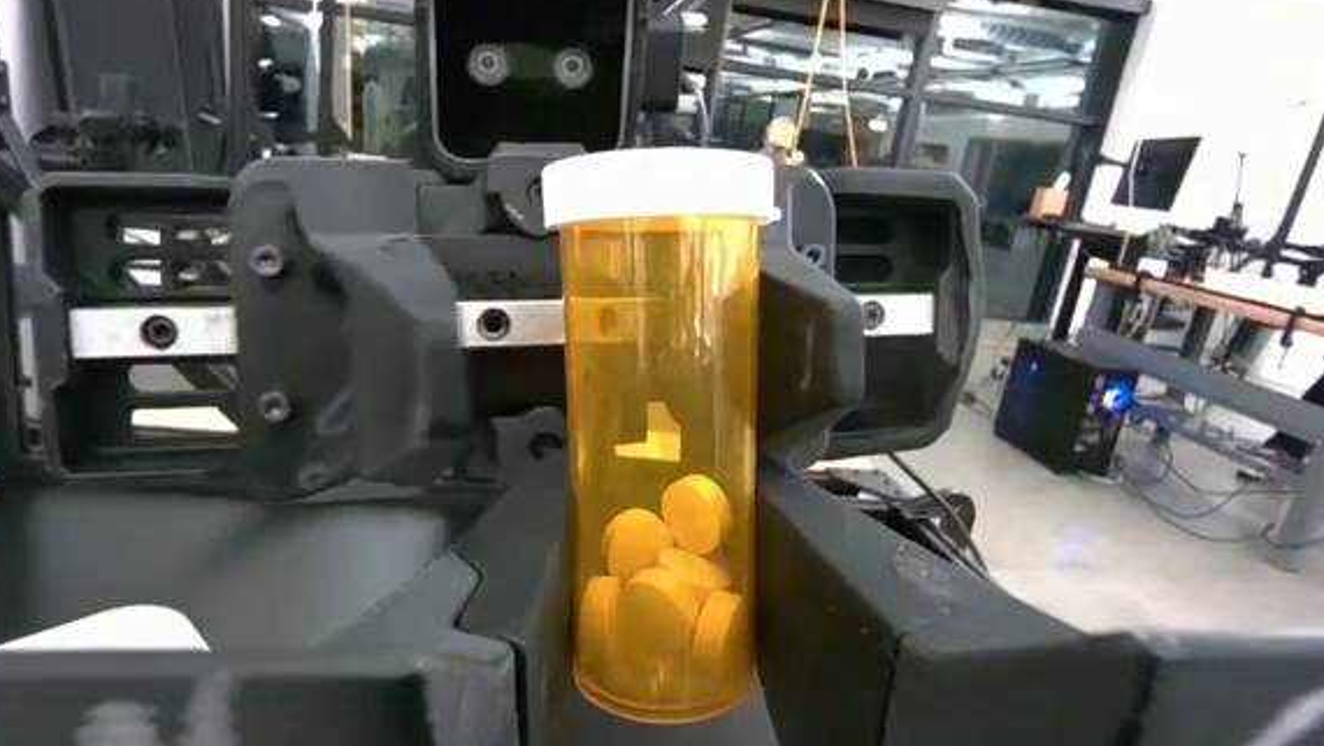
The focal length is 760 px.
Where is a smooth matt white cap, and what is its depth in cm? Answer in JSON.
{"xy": [660, 191], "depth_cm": 8.4}
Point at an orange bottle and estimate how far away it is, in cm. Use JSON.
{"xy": [660, 472], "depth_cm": 8.7}
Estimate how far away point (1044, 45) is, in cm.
461.4
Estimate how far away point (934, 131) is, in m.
4.686
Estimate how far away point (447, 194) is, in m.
0.155
